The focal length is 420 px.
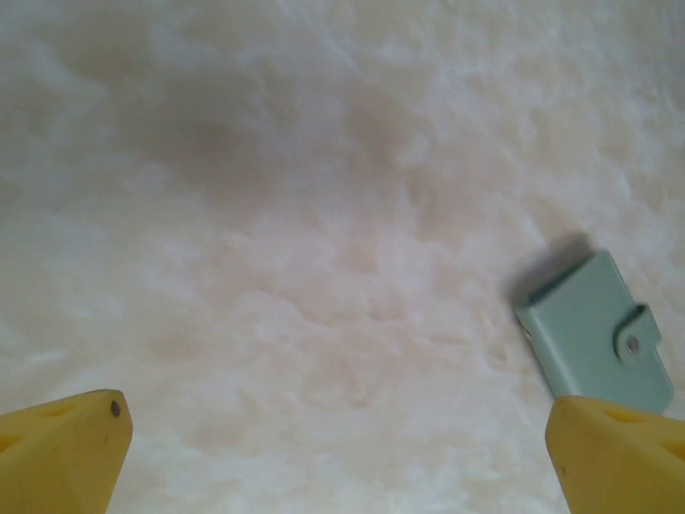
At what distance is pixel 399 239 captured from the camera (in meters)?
0.223

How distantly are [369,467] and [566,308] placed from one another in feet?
0.444

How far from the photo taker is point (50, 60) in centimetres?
17.8

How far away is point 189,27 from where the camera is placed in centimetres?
19.7

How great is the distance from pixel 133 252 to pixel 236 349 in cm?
6.2

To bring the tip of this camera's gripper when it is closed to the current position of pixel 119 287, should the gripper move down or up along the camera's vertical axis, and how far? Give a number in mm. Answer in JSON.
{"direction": "up", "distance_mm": 23}

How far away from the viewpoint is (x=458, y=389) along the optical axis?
0.226 metres

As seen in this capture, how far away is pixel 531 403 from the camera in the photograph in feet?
0.788

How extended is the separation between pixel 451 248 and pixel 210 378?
0.461 feet

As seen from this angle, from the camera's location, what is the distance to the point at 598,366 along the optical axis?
232mm

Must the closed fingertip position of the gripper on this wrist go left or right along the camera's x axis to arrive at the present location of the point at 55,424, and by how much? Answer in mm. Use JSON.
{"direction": "left", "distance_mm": 50}

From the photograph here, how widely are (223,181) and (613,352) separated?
232 mm

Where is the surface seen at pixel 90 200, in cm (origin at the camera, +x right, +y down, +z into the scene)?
(-10.5, -2.6, 17.8)

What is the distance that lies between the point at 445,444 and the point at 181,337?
146 mm

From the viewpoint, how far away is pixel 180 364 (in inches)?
7.25

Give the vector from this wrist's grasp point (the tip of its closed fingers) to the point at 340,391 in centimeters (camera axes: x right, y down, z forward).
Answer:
(0.2, 3.0, 11.2)

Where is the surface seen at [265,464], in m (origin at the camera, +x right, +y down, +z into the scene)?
(-0.032, 0.093, 0.192)

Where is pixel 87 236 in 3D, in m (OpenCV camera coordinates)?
(-0.105, -0.010, 0.177)

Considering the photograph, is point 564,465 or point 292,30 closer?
point 564,465

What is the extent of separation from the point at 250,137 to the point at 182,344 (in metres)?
0.101

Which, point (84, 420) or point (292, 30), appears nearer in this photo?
point (84, 420)

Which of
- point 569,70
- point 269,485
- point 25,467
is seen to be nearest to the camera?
point 25,467

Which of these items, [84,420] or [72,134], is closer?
[84,420]

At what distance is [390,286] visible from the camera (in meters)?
0.219

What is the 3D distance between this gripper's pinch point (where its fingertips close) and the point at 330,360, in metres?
0.113

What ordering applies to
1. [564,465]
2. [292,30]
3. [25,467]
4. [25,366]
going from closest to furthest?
[25,467]
[564,465]
[25,366]
[292,30]

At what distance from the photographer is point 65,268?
6.83 inches
